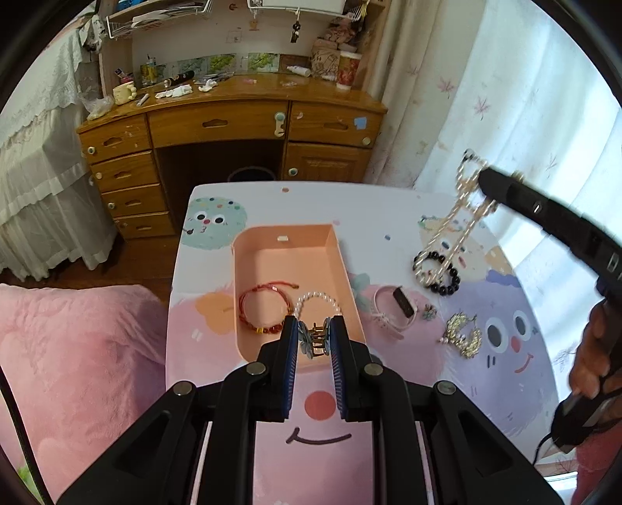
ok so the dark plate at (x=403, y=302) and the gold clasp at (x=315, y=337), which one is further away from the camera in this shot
the dark plate
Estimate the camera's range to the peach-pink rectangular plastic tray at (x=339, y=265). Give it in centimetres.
~30 centimetres
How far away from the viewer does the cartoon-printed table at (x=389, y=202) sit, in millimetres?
~450 millimetres
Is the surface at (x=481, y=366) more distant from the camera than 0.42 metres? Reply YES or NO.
NO
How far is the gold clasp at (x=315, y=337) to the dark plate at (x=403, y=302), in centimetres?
~21 centimetres
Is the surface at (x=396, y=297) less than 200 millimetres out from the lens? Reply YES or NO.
NO
